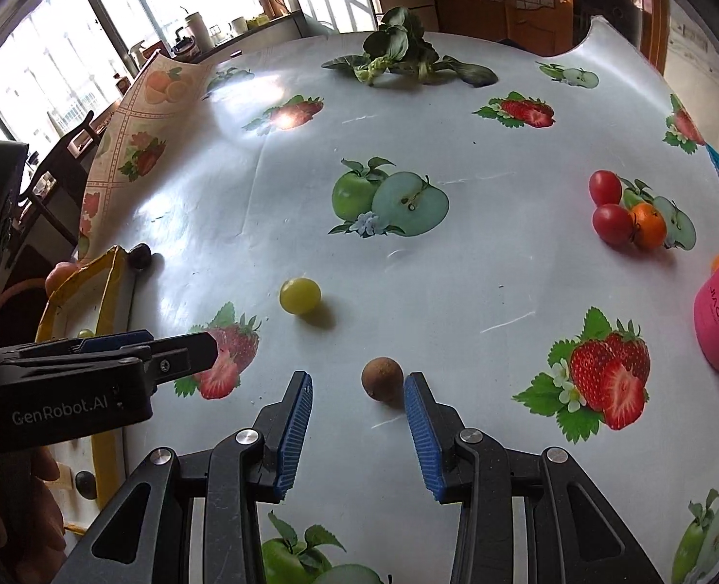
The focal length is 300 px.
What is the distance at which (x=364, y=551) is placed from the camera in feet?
0.355

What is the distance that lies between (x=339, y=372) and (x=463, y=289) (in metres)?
0.090

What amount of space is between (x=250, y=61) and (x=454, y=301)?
1.583 feet

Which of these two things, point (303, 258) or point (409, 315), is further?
point (303, 258)

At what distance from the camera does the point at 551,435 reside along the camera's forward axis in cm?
11.6

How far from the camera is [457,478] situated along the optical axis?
0.207 ft

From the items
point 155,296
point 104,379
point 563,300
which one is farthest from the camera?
point 155,296

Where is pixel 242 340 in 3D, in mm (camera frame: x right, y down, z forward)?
(-82, 34, 196)

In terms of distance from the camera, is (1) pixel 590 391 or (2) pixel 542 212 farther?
(2) pixel 542 212

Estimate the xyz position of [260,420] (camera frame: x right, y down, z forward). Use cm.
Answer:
(-3.1, 4.0, 8.4)

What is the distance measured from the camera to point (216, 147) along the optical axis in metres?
0.300

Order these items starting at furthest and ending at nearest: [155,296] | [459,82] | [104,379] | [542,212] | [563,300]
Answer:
[459,82] → [155,296] → [542,212] → [563,300] → [104,379]

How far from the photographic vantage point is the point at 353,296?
0.193m

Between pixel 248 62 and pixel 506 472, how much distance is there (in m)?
0.558

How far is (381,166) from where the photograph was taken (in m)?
0.235

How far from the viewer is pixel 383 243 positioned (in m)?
0.207

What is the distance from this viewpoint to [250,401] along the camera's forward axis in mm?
172

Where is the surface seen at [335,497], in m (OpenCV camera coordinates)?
(-0.012, 0.107, 0.129)

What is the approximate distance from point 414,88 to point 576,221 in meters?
0.231

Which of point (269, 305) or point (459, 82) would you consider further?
point (459, 82)

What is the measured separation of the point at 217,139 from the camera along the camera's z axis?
30.6cm

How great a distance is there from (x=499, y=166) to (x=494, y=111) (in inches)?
3.52

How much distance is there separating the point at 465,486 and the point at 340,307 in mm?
142
